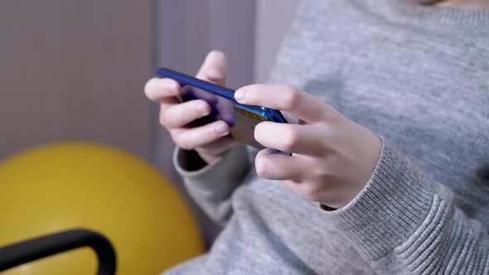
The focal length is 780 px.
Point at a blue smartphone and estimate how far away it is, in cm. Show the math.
Location: (225, 106)
Edges: (158, 69), (286, 123)
Span in the image = √((286 - 158)² + (123 - 69)²) = 139 px
True span ≈ 13.0 cm
Depth = focal length × true span / span in the image = 780 × 13.0 / 139 = 72.9 cm
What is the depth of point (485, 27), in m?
0.845
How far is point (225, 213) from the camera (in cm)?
98.9
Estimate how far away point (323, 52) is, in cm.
94.0
